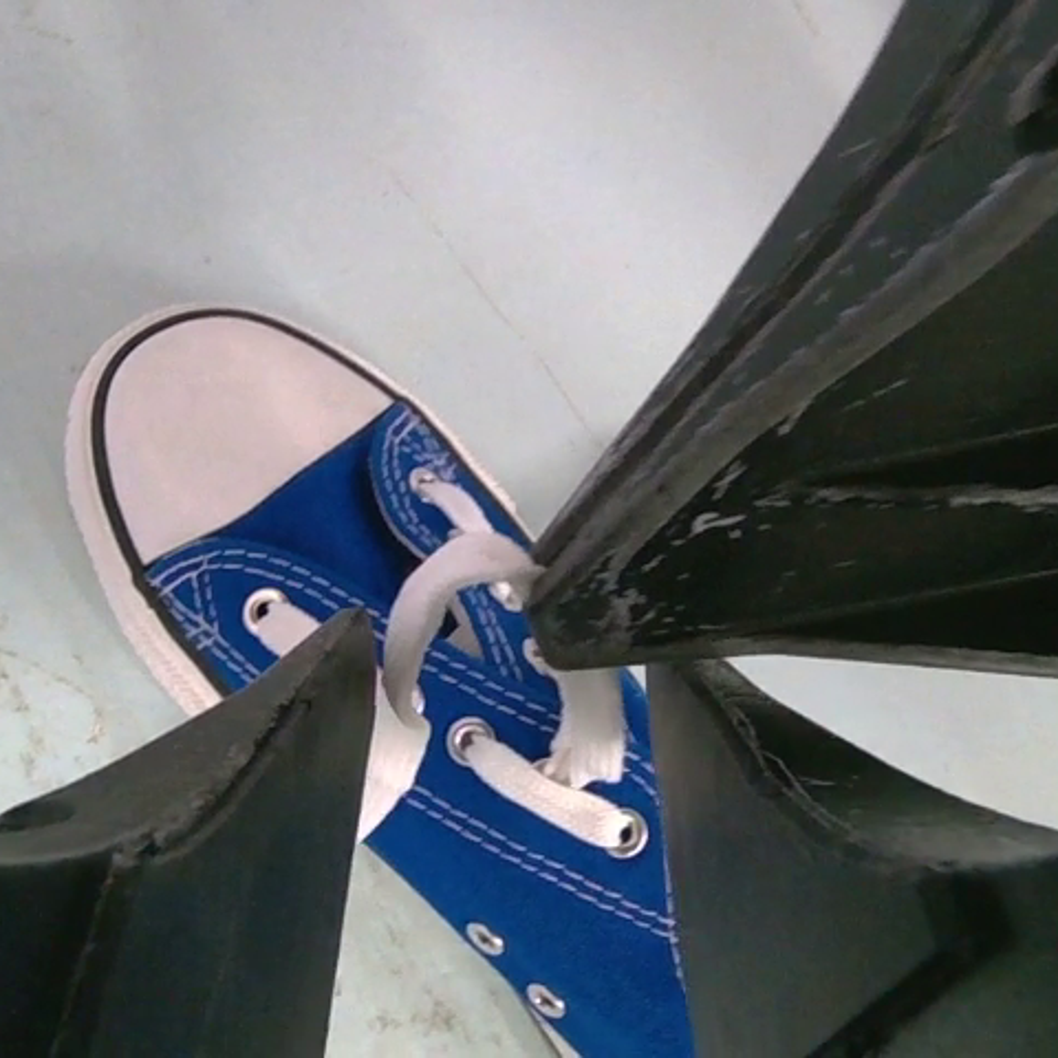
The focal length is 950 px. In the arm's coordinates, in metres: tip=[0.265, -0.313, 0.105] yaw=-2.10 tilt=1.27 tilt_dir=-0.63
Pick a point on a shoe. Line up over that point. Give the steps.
Shoe: at (278, 494)
Going straight down, the gripper lands at: (500, 643)
Gap right in the image ≈ -0.032 m
Gap up in the image ≈ 0.044 m
Image right, in the arm's axes = (cos(yaw), sin(yaw)) = (cos(-2.10), sin(-2.10)) = (-0.505, -0.863)
Image up, in the arm's axes = (-sin(yaw), cos(yaw)) = (0.863, -0.505)
Move = gap right × image right + gap up × image up = -0.032 × (-0.505, -0.863) + 0.044 × (0.863, -0.505) = (0.054, 0.005) m
Goal = tip + move = (0.265, -0.313) + (0.054, 0.005) = (0.319, -0.308) m
Length of the move = √(0.054² + 0.005²) = 0.054 m
Lined up before the move (within 0.02 m)? 0.054 ≥ 0.02, so no
